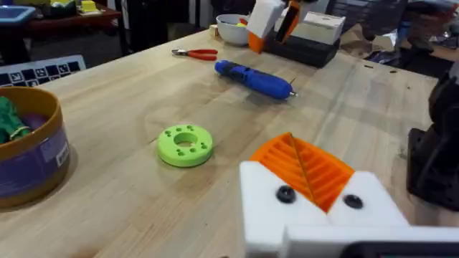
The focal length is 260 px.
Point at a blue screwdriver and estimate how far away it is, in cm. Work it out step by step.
Location: (267, 83)
Opposite edges: (251, 89), (259, 71)
Span in pixels = √((259 - 251)² + (89 - 71)²) = 20 px
Real span ≈ 4.4 cm
Distance from the camera = focal length × real span / span in pixels = 260 × 4.4 / 20 = 57.2 cm
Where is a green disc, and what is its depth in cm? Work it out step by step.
Location: (185, 146)
Opposite edges: (157, 145), (212, 145)
Span in pixels = 212 - 157 = 55 px
Real span ≈ 8.5 cm
Distance from the camera = focal length × real span / span in pixels = 260 × 8.5 / 55 = 40.2 cm
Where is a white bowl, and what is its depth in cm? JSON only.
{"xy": [233, 33], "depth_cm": 83.2}
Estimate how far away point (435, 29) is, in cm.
125.5
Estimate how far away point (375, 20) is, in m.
1.209
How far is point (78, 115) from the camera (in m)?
0.482
